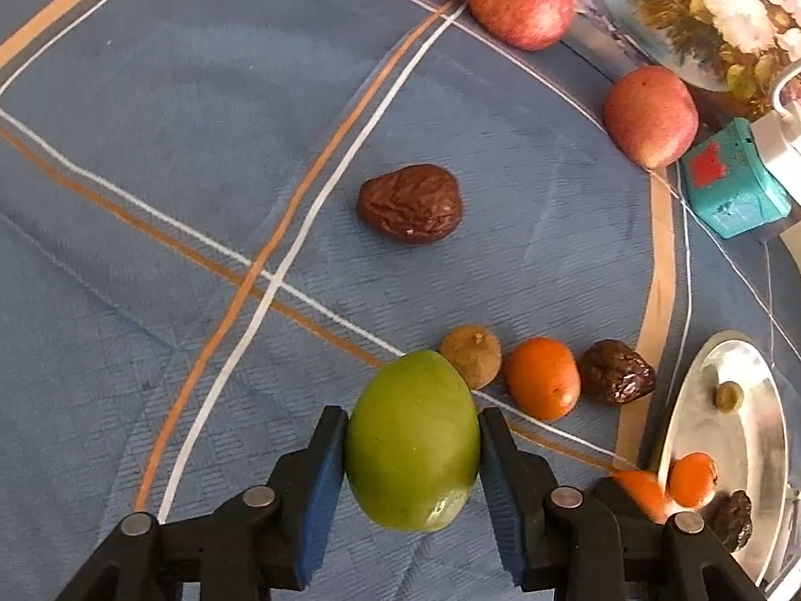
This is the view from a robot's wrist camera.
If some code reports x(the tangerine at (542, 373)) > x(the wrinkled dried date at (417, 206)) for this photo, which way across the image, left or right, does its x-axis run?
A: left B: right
B: right
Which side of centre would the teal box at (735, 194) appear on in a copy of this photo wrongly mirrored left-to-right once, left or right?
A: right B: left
B: left
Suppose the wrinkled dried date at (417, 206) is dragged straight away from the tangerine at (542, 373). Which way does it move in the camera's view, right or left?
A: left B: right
A: left
